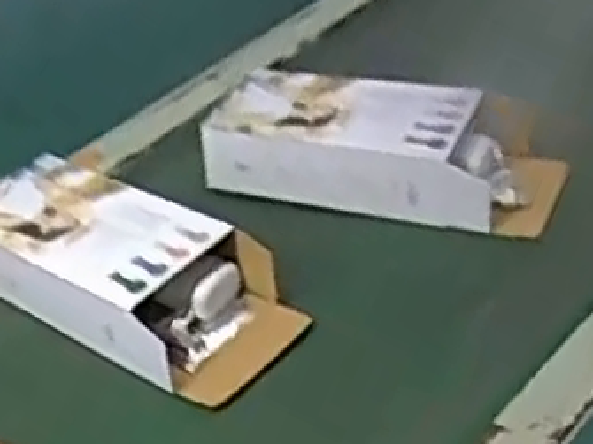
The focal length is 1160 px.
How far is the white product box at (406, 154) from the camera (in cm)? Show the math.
Opposite edges: (200, 126), (567, 173)
Real size ≈ 27.4 cm
Size in pixels = √((567 − 200)² + (173 − 126)²) = 370 px
Depth = focal length × real size ÷ size in pixels = 1160 × 27.4 ÷ 370 = 85.9 cm
